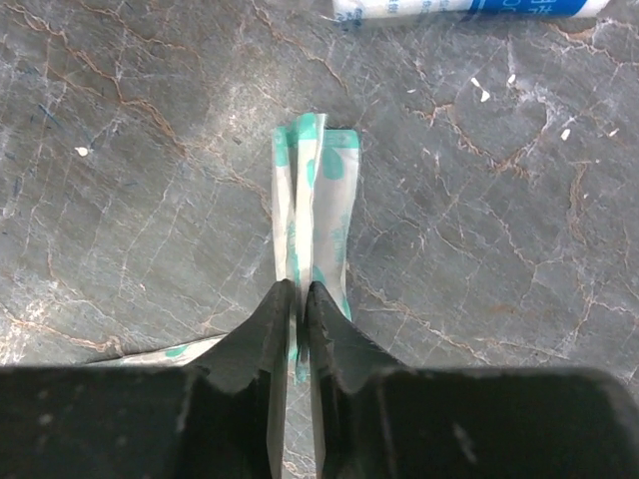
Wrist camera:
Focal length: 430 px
From the viewpoint of this photo, the point at (472, 275) is 16.6 cm away.
The camera sees the point at (107, 335) at a depth of 18.0 cm.
From the lens, the point at (286, 41) is about 15.3 cm away.
Looking through the camera, the point at (450, 74) is about 15.2 cm away.
The straight-line distance between the point at (472, 275) and the point at (216, 88) is 11.9 cm.
Looking through the camera, the point at (216, 88) is about 15.7 cm away.
